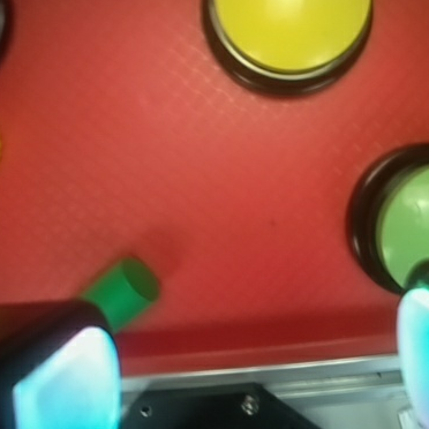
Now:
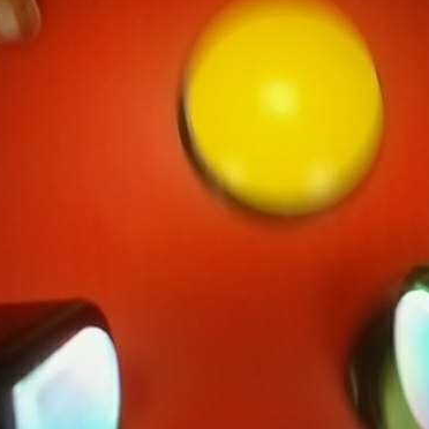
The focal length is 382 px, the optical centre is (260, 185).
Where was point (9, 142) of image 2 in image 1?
[55, 45]
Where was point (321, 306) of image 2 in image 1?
[325, 179]
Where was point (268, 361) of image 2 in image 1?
[282, 227]
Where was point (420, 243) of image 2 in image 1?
[408, 125]
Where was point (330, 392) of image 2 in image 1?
[335, 253]
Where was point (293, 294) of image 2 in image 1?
[302, 169]
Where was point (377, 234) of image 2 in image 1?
[372, 117]
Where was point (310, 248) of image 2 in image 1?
[316, 130]
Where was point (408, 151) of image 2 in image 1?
[397, 46]
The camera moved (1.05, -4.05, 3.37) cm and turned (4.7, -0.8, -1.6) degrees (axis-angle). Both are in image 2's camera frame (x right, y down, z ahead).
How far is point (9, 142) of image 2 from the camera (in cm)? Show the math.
In image 1: (55, 45)
Lens distortion: too large to triangulate
Depth by eye ≈ 16.6 cm
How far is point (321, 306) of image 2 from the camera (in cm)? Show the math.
In image 1: (325, 179)
Lens distortion: small
Corrected for the turn = (325, 179) rotated by (-4.7, 0.8, 1.6) degrees = (330, 212)
Disparity in y = 212 − 306 = -94 px
Pixels from centre = 212 − 185 = 27 px
Depth = (focal length × move down − pixels from centre × move ahead) ÷ disparity = (382 × (-4.05) − 27 × 3.37) ÷ (-94) = (-1547.1 − 90.99) ÷ (-94) = -1638.09 ÷ (-94) = 17.4 cm
